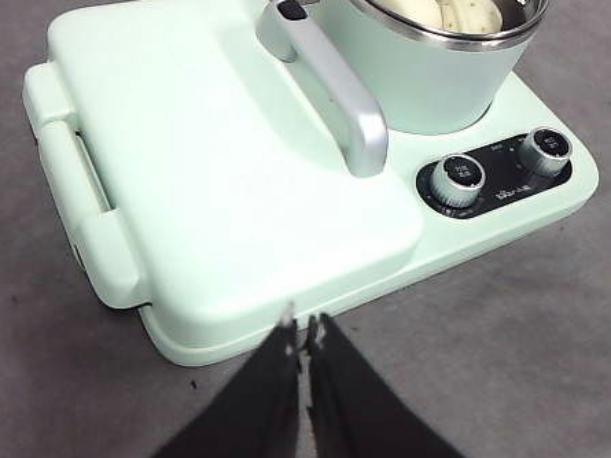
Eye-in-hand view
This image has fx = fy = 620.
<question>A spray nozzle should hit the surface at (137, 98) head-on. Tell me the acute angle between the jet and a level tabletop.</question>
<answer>~89 deg</answer>
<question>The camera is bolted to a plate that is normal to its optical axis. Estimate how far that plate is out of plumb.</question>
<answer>~54 deg</answer>
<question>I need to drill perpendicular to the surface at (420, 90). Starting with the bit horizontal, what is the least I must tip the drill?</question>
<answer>~2 deg</answer>
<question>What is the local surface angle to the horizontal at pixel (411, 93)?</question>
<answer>~89 deg</answer>
